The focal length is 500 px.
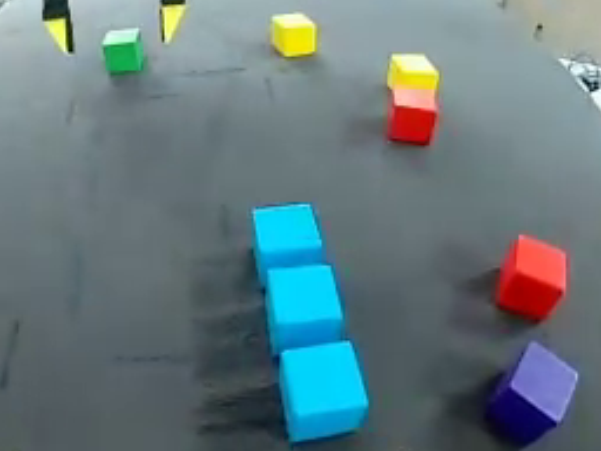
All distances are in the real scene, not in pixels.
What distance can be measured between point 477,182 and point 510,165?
4.2 centimetres

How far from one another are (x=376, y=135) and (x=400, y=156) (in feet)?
0.087

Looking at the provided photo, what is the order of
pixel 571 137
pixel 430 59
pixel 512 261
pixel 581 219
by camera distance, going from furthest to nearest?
pixel 430 59 → pixel 571 137 → pixel 581 219 → pixel 512 261

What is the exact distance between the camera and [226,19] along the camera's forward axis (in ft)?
1.611

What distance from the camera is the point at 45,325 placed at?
0.228 m

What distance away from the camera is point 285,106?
375mm

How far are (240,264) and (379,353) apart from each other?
8.8 cm

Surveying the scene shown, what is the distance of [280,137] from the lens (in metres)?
0.347

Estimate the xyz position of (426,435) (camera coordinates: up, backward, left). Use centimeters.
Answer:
(-9.2, -20.6, -6.0)

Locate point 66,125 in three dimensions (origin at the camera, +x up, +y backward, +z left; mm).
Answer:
(83, -352, 179)

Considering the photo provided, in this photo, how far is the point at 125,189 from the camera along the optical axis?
303 mm

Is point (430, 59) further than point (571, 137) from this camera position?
Yes

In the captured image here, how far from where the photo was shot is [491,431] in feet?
0.684

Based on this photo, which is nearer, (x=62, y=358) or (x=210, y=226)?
(x=62, y=358)

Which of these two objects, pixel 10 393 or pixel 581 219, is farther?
pixel 581 219

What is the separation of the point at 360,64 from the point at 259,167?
0.173 metres

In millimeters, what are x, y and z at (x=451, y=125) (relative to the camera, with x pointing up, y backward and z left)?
(80, -374, -121)

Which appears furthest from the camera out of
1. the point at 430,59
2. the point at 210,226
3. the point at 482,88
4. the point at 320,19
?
the point at 320,19

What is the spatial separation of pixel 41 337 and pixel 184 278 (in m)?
0.083

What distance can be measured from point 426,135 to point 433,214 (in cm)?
7.1

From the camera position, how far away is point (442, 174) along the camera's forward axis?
0.331 metres

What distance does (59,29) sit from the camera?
1.243ft

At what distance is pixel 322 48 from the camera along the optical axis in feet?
1.476
